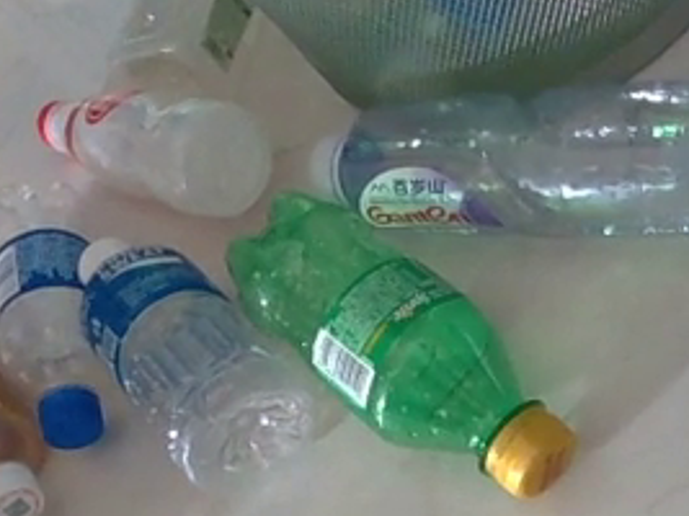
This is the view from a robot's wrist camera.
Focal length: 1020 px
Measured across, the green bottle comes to 6 cm.
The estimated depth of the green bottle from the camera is 36 cm.
